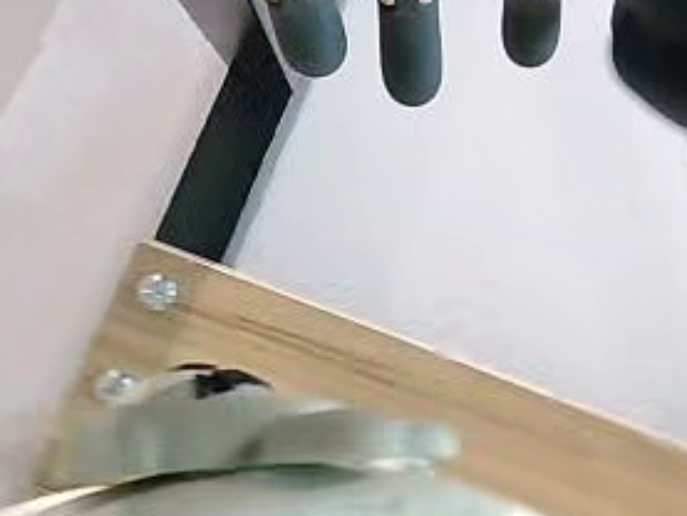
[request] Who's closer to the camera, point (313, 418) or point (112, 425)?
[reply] point (313, 418)
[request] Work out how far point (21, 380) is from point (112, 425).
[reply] 8.1 cm
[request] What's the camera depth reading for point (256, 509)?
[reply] 9.7 cm
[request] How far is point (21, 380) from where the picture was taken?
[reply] 23.7 cm
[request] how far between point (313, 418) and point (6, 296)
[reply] 16.5 cm
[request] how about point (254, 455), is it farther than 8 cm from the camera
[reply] yes
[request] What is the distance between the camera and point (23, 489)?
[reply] 24.1 cm
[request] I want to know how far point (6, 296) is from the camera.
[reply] 24.3 cm
